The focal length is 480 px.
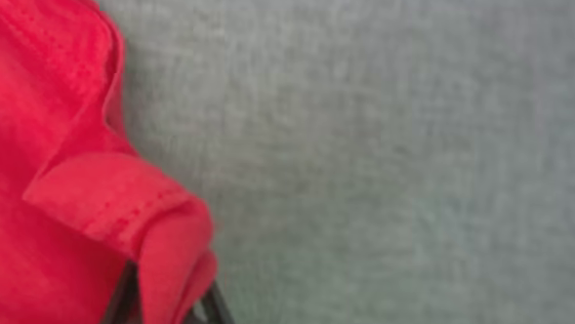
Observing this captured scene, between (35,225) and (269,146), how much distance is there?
0.062 m

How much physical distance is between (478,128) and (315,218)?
49 mm

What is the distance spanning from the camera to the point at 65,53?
0.115m

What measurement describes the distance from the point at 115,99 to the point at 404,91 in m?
0.074

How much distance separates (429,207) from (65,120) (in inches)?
3.67

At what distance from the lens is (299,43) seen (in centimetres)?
13.3

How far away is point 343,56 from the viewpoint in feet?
0.443

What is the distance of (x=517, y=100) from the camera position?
0.473 feet

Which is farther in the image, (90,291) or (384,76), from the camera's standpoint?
(384,76)

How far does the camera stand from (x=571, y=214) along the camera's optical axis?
14.2 centimetres

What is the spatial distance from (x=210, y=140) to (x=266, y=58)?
0.085 ft

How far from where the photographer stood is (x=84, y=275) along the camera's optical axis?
10.4 cm

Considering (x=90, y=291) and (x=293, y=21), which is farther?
(x=293, y=21)

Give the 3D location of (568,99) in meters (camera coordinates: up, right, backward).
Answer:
(0.015, 0.071, -0.148)

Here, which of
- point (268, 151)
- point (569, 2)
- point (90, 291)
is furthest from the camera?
point (569, 2)

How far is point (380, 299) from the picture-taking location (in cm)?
12.5

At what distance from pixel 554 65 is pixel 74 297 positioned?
0.138 metres

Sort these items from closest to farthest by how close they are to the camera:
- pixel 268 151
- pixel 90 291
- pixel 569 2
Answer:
pixel 90 291 < pixel 268 151 < pixel 569 2

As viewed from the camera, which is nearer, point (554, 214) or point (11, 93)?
point (11, 93)

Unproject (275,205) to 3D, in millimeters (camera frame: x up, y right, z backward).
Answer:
(-11, -3, -123)

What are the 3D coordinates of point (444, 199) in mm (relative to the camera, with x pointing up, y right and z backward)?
(-10, 39, -134)

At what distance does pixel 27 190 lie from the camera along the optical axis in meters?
0.099

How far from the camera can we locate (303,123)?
5.07 inches
